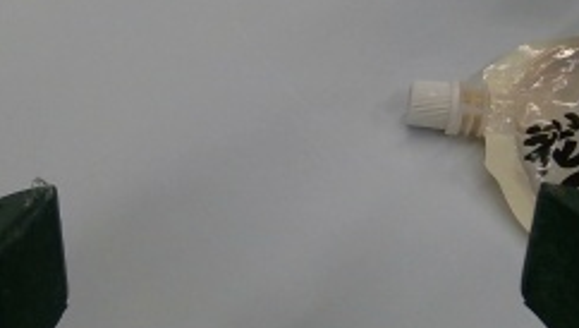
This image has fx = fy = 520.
Of the two, point [300, 302] and point [544, 197], which is closest to the camera? point [544, 197]
I'm trying to figure out if point [214, 175] or point [192, 49] is closer to the camera. Which? point [214, 175]
What's the camera's distance to point [108, 209]? (Unit: cm) Round it. ~19 cm
the depth at point [494, 231]? (Unit: cm) Round it. ~18 cm
i need the depth for point [41, 195]
(Unit: cm) Round it. ~9 cm
Compute the norm of the vector from point [300, 302] to point [214, 175]. (Unit: cm) Round it. ~6 cm
